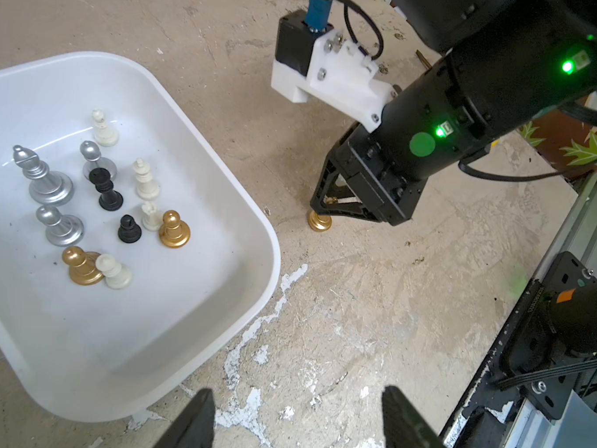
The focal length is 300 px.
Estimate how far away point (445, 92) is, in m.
0.165
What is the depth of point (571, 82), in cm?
13.4
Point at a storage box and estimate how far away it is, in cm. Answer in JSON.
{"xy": [138, 339], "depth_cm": 22.9}
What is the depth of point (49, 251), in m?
0.235
